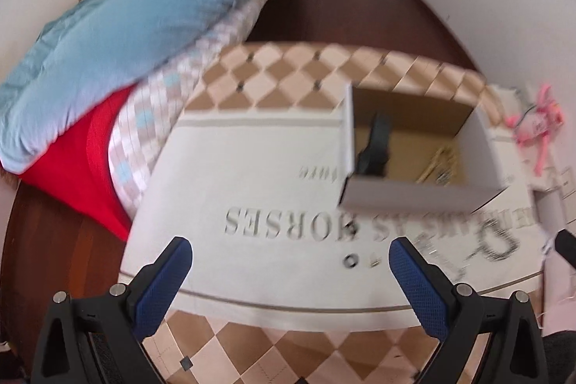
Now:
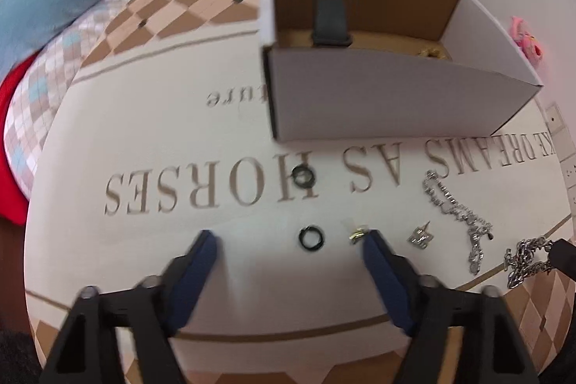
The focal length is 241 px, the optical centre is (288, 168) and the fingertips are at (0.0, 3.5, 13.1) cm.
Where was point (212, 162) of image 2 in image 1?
[302, 212]
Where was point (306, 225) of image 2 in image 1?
[349, 254]
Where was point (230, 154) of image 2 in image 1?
[312, 210]
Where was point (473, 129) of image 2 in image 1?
[459, 208]
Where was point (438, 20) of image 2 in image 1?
[455, 123]
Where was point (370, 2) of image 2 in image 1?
[408, 114]
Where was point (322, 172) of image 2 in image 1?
[362, 226]
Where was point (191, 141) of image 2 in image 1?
[287, 196]
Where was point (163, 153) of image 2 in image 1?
[267, 199]
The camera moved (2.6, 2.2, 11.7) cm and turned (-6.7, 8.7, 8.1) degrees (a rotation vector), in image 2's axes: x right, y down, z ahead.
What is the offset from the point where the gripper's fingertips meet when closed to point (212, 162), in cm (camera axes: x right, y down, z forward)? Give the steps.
Match in image 1: (302, 212)
Lens distortion: small
Corrected for the turn = (302, 212) rotated by (6.7, -8.7, -8.1) degrees = (269, 184)
Shift in x = 269 - 212 = 57 px
Pixels from centre = 269 - 288 = -19 px
Depth = (focal length · move right - pixels from centre · move ahead) / shift = (241 · 2.6 - (-19) · 11.7) / 57 = (626.6 - (-222.3)) / 57 = 848.9 / 57 = 14.9 cm
Right of the camera ≈ -4.9 cm
Down from the camera ≈ -0.4 cm
From the fingertips = (right, down, depth) - fingertips = (-4.9, -0.4, 14.9) - (0.0, 3.5, 13.1) = (-4.9, -3.9, 1.8) cm
Is that point where the fingertips would close? no
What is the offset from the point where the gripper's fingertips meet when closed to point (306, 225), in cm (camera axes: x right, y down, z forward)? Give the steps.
Match in image 1: (349, 254)
Lens distortion: too large to triangulate
Depth ≈ 12.6 cm
Right of the camera = (x - centre x) · depth / focal length = (306 - 288) · 12.6 / 241 = 0.9 cm
Down from the camera = (y - centre y) · depth / focal length = (225 - 168) · 12.6 / 241 = 3.0 cm
From the fingertips = (right, down, depth) - fingertips = (0.9, 3.0, 12.6) - (0.0, 3.5, 13.1) = (0.9, -0.5, -0.5) cm
Is that point where the fingertips would close? yes
